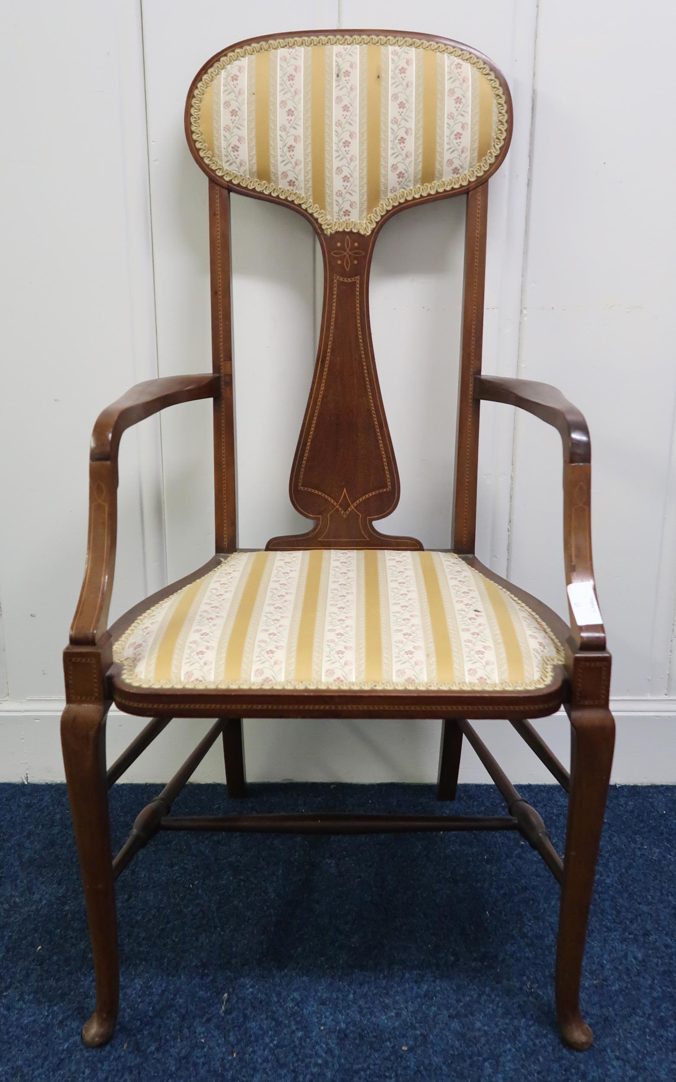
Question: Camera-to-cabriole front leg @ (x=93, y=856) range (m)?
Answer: around 1.09 meters

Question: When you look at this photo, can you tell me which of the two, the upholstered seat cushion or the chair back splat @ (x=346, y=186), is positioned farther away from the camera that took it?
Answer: the chair back splat

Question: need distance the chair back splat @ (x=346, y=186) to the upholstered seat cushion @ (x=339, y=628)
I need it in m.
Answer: around 0.57 meters

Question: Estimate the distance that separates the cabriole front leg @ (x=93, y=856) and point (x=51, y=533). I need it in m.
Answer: around 0.61 meters

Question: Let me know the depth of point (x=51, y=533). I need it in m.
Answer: around 1.57 meters

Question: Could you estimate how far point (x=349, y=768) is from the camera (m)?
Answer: around 1.63 meters

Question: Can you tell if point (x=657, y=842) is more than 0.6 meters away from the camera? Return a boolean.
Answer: true

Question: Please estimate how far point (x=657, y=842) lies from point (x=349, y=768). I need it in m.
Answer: around 0.46 meters

